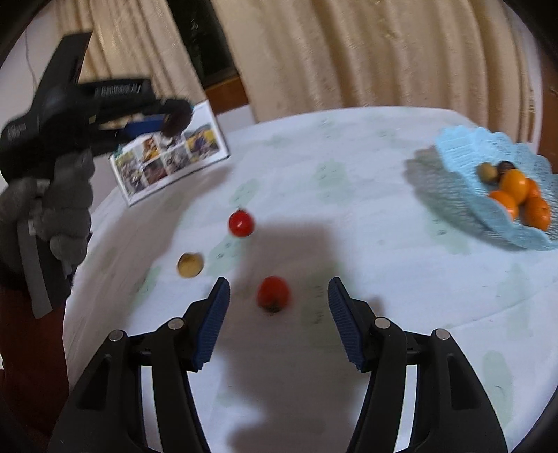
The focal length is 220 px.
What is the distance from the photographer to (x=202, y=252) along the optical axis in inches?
9.38

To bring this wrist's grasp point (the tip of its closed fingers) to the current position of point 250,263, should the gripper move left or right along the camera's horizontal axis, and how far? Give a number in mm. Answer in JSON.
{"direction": "left", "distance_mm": 26}

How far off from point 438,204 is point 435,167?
82 mm

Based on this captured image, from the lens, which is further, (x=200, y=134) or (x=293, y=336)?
(x=200, y=134)

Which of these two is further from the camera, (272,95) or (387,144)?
(272,95)

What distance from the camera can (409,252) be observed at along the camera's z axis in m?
0.16

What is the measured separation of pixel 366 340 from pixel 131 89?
7.53 inches

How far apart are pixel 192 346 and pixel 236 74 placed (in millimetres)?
894

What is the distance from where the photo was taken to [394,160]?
0.26m

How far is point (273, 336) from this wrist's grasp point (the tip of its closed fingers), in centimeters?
4.7

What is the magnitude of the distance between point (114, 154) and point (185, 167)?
207mm

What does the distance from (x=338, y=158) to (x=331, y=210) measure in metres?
0.12

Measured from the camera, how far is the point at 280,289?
15.2cm

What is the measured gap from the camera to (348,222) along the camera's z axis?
20.4 centimetres

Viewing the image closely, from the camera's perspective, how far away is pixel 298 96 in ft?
1.99

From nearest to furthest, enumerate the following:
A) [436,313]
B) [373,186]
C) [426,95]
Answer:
1. [436,313]
2. [373,186]
3. [426,95]

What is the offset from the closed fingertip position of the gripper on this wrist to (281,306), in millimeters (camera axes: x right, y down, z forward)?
(2, 20, 20)

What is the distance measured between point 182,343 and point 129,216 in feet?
1.49

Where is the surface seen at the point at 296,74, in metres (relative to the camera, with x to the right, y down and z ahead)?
(0.064, -0.476, 0.537)

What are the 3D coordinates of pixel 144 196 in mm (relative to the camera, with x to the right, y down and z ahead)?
(-324, -78, 452)

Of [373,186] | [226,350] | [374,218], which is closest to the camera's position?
[226,350]

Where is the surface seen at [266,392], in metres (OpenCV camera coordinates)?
(-0.007, 0.111, 0.114)

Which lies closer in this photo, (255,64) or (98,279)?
(98,279)

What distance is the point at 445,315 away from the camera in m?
0.11

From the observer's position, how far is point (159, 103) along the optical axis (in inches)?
5.53

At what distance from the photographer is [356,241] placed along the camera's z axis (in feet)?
0.60

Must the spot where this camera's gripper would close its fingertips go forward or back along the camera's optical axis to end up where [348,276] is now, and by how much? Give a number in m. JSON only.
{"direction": "forward", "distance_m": 0.033}
